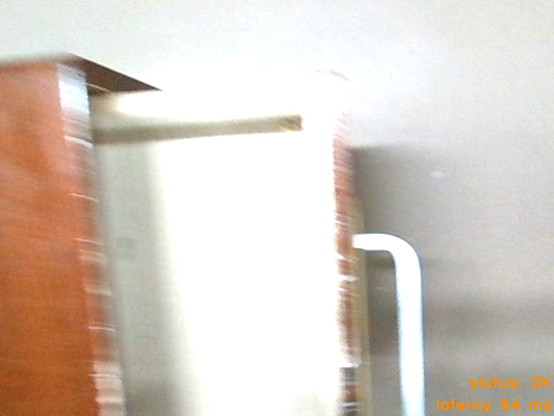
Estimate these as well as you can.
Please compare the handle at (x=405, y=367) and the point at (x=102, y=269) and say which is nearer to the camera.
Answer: point at (x=102, y=269)
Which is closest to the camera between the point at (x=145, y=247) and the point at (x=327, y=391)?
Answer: point at (x=327, y=391)
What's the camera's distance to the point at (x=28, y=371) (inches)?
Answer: 10.5
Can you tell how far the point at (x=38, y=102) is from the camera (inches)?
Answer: 10.1
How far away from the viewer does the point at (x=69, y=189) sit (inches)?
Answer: 10.2
